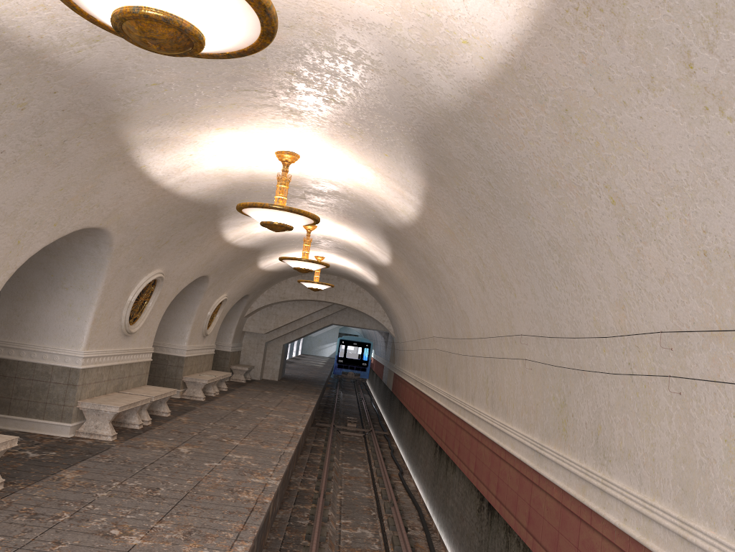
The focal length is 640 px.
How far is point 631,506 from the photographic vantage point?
3.83 metres

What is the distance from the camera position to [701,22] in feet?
7.28

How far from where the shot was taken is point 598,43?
2.76m

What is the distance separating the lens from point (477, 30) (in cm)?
342

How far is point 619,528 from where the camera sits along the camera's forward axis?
402cm

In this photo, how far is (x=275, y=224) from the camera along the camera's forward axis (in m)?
7.41

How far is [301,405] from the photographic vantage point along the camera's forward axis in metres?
17.1

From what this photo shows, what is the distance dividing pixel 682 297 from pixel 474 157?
215 centimetres

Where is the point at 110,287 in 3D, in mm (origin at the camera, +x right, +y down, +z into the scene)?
(-3794, 175, 9386)

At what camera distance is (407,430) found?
17.1 m

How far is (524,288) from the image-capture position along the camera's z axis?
567 cm

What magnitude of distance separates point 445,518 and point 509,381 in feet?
14.1

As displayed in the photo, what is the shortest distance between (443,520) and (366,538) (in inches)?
51.3

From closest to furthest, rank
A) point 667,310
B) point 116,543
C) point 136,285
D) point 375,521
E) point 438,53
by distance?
1. point 667,310
2. point 438,53
3. point 116,543
4. point 136,285
5. point 375,521

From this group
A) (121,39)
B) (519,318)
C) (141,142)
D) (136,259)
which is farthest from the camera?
(136,259)

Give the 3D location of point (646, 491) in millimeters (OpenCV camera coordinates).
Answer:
(1629, 1256, 3719)

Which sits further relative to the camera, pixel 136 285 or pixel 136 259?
pixel 136 285

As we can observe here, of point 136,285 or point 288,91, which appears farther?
point 136,285

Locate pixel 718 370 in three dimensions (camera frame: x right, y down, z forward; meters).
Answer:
(1.64, 0.44, 2.97)

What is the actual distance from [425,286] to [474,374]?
259cm

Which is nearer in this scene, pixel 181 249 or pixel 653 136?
pixel 653 136

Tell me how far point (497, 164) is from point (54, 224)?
16.0ft

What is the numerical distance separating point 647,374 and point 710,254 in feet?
3.58
